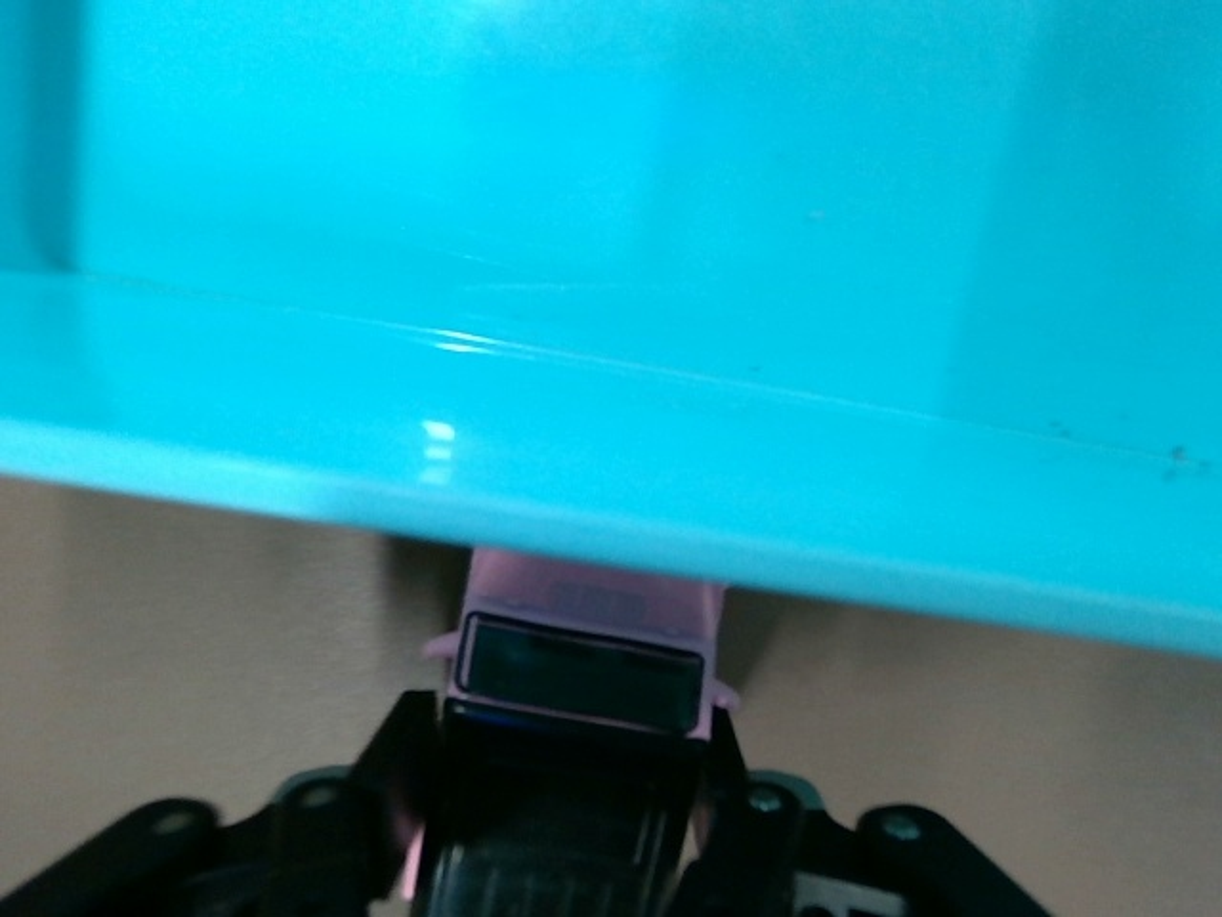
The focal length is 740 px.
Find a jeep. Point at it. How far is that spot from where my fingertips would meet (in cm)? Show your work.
Where the fingertips would meet: at (566, 731), depth ≈ 16.4 cm
Jeep: at (583, 660), depth ≈ 12.9 cm
Ahead = object depth − fingertip depth = 12.9 − 16.4 = -3.5 cm
Right of the fingertips ≈ 0.5 cm
Down from the fingertips ≈ -2.5 cm
Total distance = √(ahead² + right² + down²) = √((-3.5)² + 0.5² + (-2.5)²) = 4.3 cm
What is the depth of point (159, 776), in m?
0.17
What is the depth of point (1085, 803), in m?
0.18
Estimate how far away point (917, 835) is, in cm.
10.2
